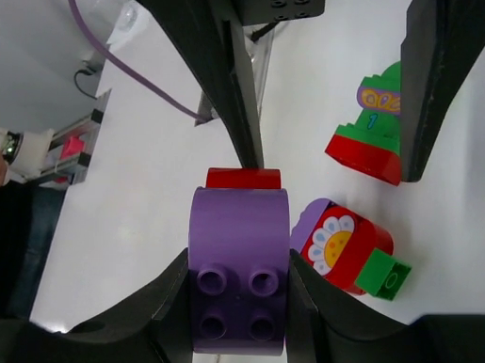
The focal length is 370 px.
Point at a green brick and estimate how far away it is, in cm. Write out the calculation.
Position in the image: (381, 277)
Opposite edges: (371, 294), (393, 258)
Span in pixels = √((393 − 371)² + (294 − 258)²) = 42 px
True span ≈ 3.1 cm
Depth = focal length × true span ÷ span in pixels = 370 × 3.1 ÷ 42 = 27.3 cm
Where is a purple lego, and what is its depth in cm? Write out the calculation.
Position in the image: (239, 226)
Opposite edges: (236, 354), (240, 189)
Span in pixels = √((240 − 236)² + (354 − 189)²) = 165 px
True span ≈ 5.6 cm
Depth = focal length × true span ÷ span in pixels = 370 × 5.6 ÷ 165 = 12.6 cm
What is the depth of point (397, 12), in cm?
36.3
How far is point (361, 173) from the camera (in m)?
0.34
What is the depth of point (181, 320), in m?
0.10
